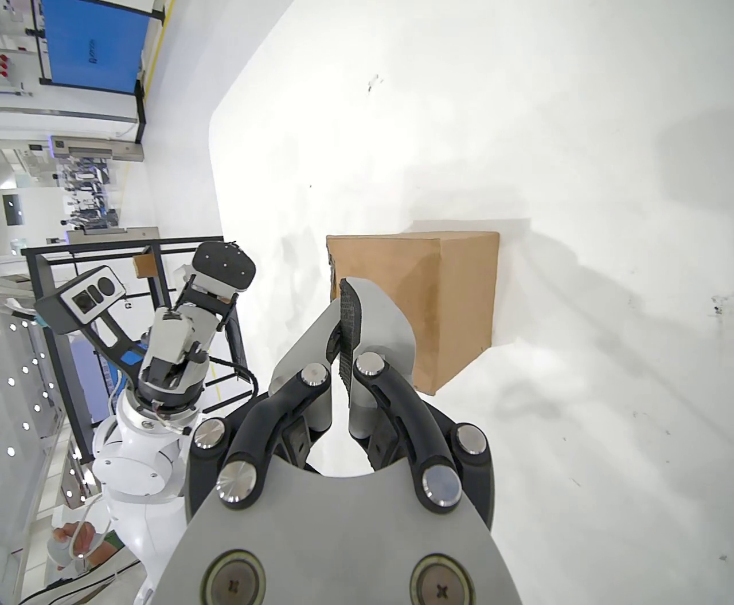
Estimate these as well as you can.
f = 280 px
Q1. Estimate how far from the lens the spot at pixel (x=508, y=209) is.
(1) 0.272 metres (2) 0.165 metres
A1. (2) 0.165 metres

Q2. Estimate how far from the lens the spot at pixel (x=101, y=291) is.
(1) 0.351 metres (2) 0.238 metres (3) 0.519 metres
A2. (2) 0.238 metres

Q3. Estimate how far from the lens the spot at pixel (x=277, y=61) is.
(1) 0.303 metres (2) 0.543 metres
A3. (1) 0.303 metres

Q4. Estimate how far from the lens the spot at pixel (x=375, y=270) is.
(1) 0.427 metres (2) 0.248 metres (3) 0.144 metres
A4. (3) 0.144 metres

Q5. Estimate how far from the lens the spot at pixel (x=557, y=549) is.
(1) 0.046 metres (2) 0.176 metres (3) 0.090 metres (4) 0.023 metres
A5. (2) 0.176 metres

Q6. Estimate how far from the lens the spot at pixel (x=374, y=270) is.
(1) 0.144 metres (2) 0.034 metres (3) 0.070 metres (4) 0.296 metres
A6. (1) 0.144 metres

